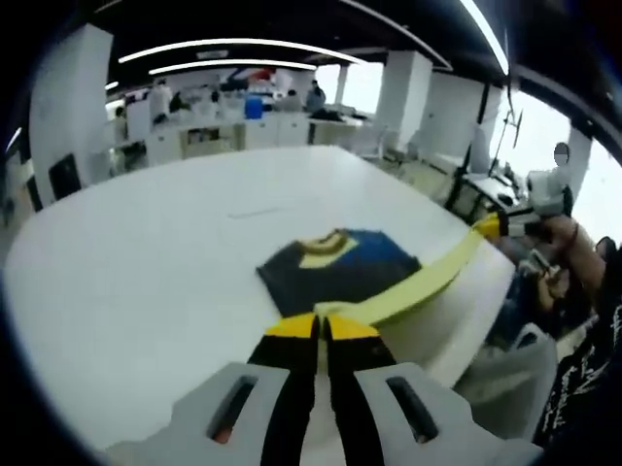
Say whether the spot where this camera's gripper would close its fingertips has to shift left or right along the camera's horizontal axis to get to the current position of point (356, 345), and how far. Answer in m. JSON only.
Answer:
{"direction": "right", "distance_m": 0.019}

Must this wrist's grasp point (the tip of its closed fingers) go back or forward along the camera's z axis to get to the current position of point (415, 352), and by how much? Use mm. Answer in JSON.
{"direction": "forward", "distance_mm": 135}

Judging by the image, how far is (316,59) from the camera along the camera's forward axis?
16.334 feet

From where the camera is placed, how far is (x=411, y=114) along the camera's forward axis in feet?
11.742

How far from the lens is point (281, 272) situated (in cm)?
36.5

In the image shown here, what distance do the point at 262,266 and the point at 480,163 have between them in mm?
1006

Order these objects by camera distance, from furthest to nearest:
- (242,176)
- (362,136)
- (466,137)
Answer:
1. (466,137)
2. (362,136)
3. (242,176)

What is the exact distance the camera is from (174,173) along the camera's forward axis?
688 mm

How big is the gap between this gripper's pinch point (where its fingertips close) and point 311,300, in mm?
214

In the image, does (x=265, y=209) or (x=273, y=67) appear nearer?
(x=265, y=209)

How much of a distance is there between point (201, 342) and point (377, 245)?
1.344 ft

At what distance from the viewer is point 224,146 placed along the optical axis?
361.2cm

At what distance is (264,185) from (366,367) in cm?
65.5

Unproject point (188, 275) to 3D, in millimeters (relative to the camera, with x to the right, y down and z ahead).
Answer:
(-248, 89, 328)

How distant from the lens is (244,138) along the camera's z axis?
82.82 inches

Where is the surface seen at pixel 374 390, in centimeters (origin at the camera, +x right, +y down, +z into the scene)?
(1.7, 5.0, 4.7)

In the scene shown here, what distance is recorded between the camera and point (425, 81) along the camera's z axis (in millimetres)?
3213

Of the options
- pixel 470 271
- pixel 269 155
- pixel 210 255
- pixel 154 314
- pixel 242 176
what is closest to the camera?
pixel 154 314

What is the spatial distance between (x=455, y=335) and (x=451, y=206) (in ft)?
2.639

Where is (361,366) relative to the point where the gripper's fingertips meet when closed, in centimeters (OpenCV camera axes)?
(1.8, 0.1, -6.1)

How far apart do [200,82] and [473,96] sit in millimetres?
7187

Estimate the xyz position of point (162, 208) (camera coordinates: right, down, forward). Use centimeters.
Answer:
(-46.4, -5.9, 48.5)

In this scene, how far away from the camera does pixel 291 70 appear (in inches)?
203.34

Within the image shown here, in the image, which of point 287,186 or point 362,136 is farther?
point 362,136

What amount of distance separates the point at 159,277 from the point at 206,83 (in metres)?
6.787

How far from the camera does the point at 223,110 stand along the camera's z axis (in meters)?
1.861

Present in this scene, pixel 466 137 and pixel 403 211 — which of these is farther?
pixel 466 137
